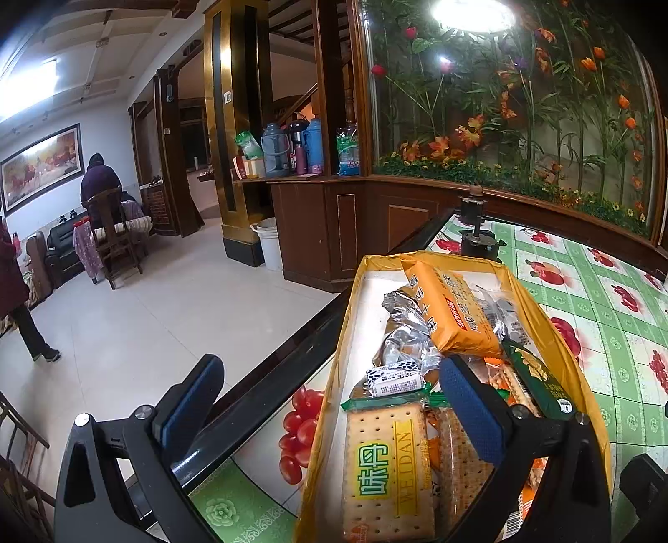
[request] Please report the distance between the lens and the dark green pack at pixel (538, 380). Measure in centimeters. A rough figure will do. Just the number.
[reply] 12
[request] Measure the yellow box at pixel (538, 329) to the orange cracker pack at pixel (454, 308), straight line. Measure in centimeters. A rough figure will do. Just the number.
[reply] 11
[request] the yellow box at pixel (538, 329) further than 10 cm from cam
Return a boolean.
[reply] true
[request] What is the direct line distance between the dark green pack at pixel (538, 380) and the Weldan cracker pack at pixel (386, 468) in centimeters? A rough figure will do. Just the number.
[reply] 12
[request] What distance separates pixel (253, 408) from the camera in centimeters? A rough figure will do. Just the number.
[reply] 17
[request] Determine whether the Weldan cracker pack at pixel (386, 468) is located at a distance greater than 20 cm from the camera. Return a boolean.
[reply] false
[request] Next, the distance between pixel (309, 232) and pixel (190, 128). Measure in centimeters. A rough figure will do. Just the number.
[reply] 365
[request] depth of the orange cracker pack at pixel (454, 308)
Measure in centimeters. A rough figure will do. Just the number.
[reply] 17
